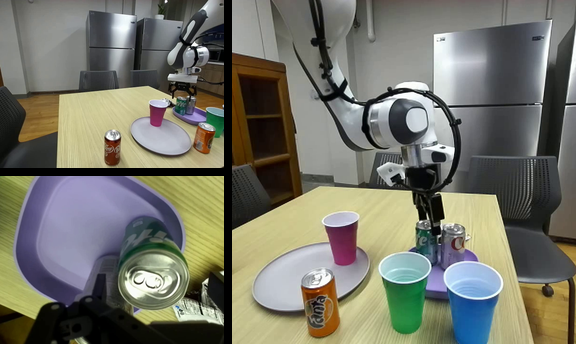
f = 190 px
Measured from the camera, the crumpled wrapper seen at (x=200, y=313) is 23.1 cm away.
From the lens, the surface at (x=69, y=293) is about 27.1 cm away.
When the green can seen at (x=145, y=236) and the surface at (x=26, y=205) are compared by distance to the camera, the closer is the green can seen at (x=145, y=236).
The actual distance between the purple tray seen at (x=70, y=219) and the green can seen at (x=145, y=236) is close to 11.9 cm.
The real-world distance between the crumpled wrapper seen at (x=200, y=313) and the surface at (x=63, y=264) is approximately 19.0 cm.
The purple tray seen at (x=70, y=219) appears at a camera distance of 23.8 cm.
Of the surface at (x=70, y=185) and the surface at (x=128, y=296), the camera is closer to the surface at (x=128, y=296).
